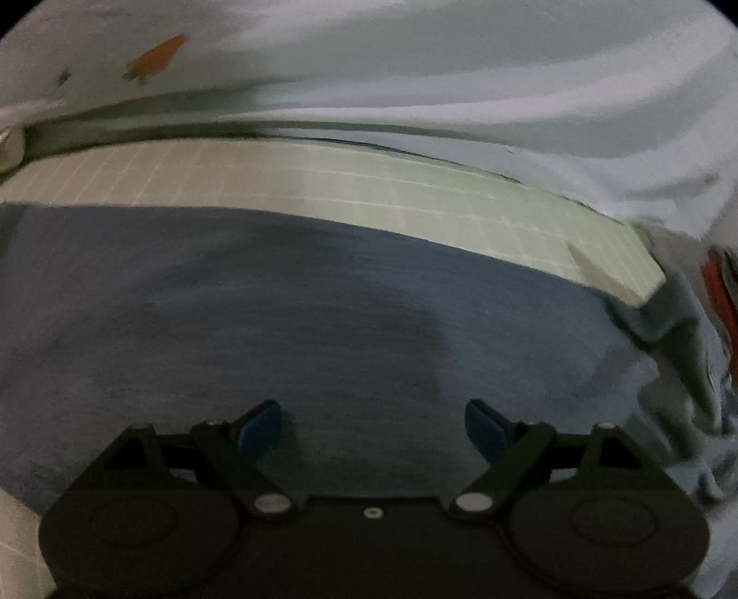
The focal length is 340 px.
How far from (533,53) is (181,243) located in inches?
14.40

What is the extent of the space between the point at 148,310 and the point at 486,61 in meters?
0.358

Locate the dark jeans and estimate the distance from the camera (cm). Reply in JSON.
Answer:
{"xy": [277, 314], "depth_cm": 18.1}

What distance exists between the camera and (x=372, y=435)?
155mm

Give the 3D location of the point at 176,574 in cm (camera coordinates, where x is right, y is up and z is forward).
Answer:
(-2.9, -3.7, 3.3)

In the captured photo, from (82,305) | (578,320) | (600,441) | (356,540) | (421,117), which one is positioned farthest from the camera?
(421,117)

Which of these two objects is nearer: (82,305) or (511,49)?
(82,305)

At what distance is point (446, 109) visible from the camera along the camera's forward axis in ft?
1.014

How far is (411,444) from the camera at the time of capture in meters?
0.156

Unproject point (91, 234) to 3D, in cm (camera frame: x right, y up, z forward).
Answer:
(-21.5, 6.3, 18.6)

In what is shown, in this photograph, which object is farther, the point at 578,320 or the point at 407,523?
the point at 578,320

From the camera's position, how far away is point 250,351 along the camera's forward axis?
16.5 cm

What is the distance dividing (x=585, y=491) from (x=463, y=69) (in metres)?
0.357

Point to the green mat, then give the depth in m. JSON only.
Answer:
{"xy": [323, 180], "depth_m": 0.275}

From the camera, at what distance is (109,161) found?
0.240 meters

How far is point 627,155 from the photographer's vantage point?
363mm

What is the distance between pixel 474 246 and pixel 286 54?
245mm

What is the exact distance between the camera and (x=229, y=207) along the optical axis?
0.744ft

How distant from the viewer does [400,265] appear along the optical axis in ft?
0.734
